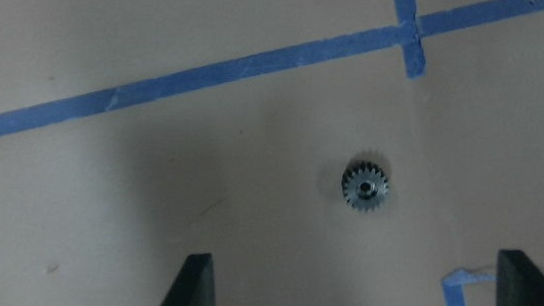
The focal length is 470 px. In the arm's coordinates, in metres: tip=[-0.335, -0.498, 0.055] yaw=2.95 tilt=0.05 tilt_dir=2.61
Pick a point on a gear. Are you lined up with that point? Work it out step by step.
Gear: pixel (366, 187)
Going straight down, the gripper lands at: (335, 194)
Offset right in the picture ≈ 0.015 m
Offset up in the picture ≈ 0.004 m
Picture right, in the arm's axes = (cos(yaw), sin(yaw)) = (cos(2.95), sin(2.95)) = (-0.982, 0.190)
Picture up, in the arm's axes = (-sin(yaw), cos(yaw)) = (-0.190, -0.982)
Move = offset right × picture right + offset up × picture up = 0.015 × (-0.982, 0.190) + 0.004 × (-0.190, -0.982) = (-0.015, -0.001) m
Goal = tip + move = (-0.335, -0.498) + (-0.015, -0.001) = (-0.350, -0.499) m
Distance to move = √((-0.015)² + (-0.001)²) = 0.015 m
Lined up (within 0.02 m)? 0.015 < 0.02, so yes
